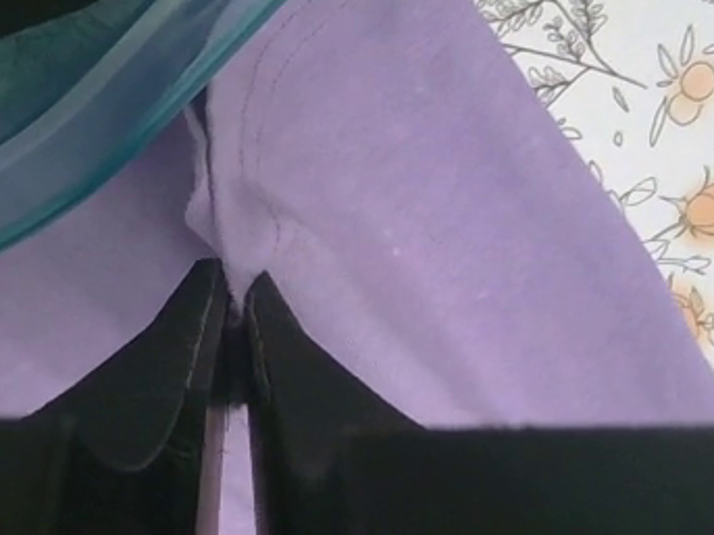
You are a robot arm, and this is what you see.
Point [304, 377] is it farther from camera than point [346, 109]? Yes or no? no
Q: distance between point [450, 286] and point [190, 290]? about 11.2 cm
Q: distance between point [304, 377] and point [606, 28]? about 16.1 cm
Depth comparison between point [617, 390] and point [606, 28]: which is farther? point [617, 390]
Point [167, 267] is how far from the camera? about 20.8 cm
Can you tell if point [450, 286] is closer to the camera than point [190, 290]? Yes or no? no
